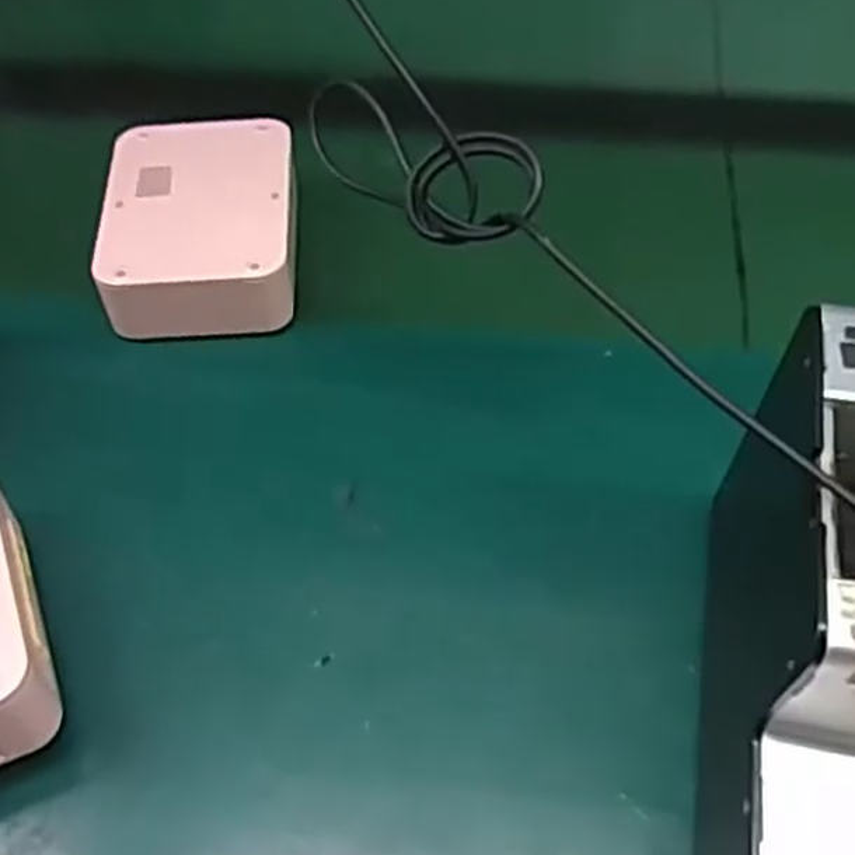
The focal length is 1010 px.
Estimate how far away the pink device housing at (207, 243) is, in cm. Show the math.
Opposite edges: (194, 121), (194, 337)
True size ~ 11.6 cm
Size in the image = 337 - 121 = 216 px
Distance from the camera = focal length * true size / size in the image = 1010 * 11.6 / 216 = 54.2 cm
